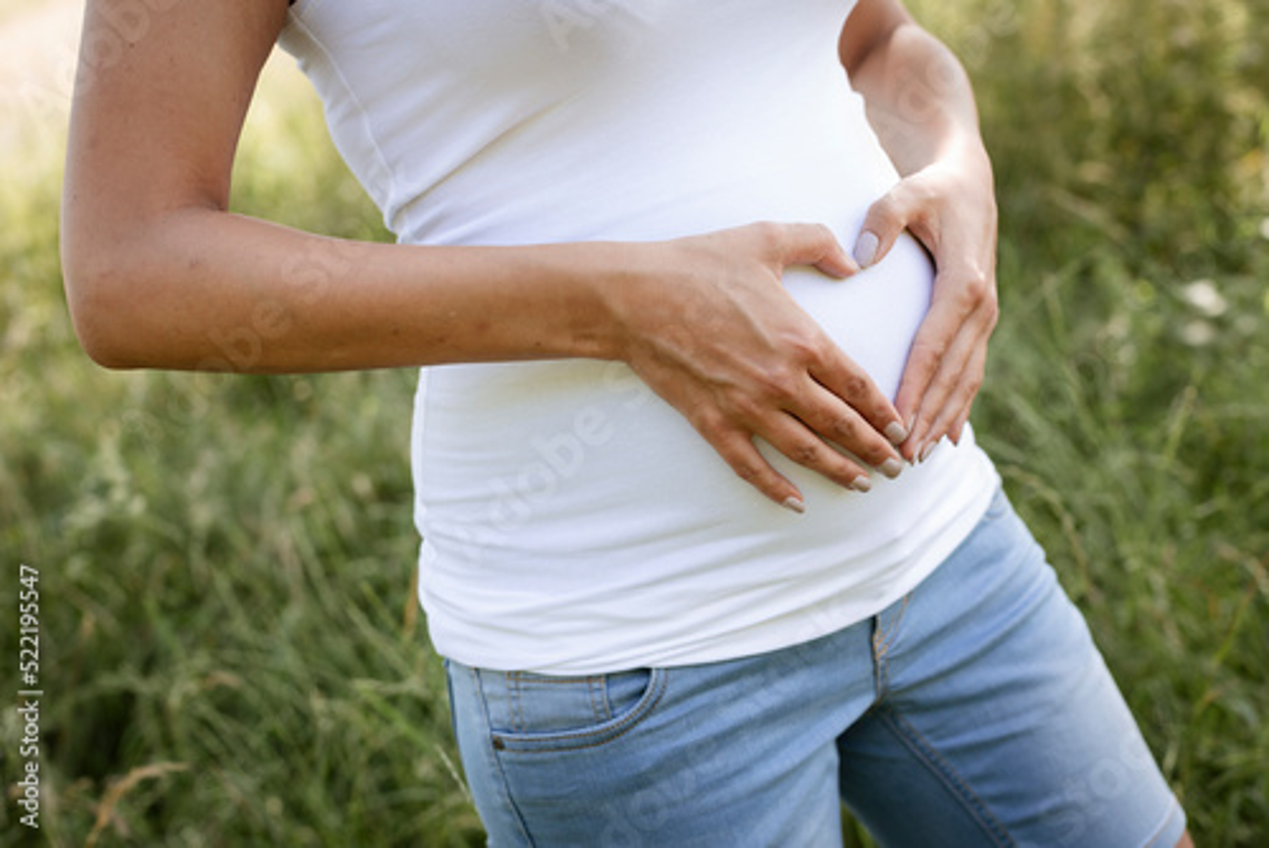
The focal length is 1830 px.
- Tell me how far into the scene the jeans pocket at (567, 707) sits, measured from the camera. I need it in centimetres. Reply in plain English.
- Around 93.2 cm.
